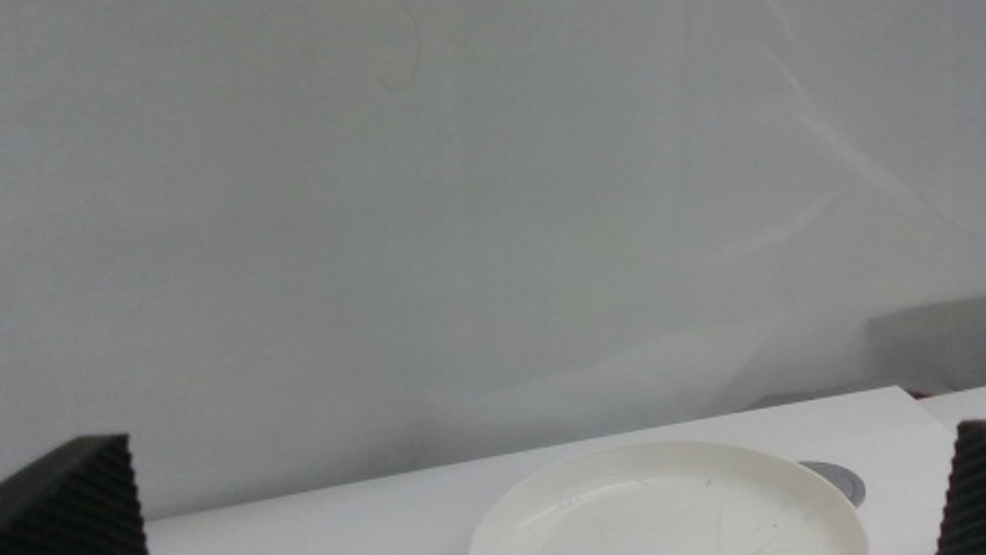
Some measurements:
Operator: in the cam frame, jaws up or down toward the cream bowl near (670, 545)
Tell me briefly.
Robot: Shift down.
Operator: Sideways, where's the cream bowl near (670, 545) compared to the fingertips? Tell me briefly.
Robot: 7.5 cm right, roughly.
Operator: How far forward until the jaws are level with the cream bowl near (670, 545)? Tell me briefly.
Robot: 30.7 cm ahead.
